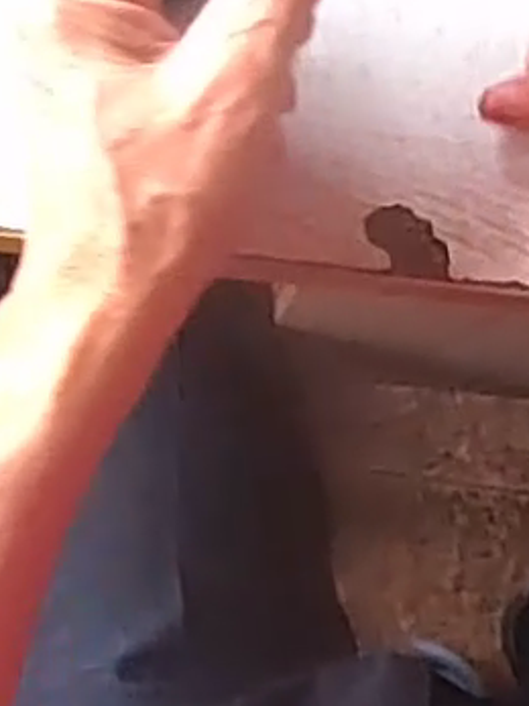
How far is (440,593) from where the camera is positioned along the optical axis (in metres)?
1.120

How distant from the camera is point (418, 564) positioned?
1.141 meters

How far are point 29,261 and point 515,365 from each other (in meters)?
0.447

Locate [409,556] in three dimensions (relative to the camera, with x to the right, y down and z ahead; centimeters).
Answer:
(12.6, 17.8, 114.6)

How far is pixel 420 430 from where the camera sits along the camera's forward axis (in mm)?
1207

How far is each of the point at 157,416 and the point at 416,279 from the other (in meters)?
0.215

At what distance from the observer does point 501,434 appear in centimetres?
118.6

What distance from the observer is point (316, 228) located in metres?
0.368

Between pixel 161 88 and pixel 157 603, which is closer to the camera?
pixel 161 88

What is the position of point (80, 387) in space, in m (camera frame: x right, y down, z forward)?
(-0.045, 0.008, 0.300)

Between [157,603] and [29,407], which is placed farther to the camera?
[157,603]

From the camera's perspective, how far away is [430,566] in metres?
1.136

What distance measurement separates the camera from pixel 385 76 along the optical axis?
1.254ft

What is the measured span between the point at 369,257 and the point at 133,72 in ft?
0.365

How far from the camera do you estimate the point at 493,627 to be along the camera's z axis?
1.098 metres

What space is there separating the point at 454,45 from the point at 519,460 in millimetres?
823

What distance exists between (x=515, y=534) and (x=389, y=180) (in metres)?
0.810

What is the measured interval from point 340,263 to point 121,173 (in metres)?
0.100

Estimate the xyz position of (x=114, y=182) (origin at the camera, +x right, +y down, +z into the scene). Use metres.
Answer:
(-0.035, -0.040, 0.288)

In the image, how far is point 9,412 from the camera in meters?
0.299

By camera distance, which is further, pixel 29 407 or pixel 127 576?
pixel 127 576
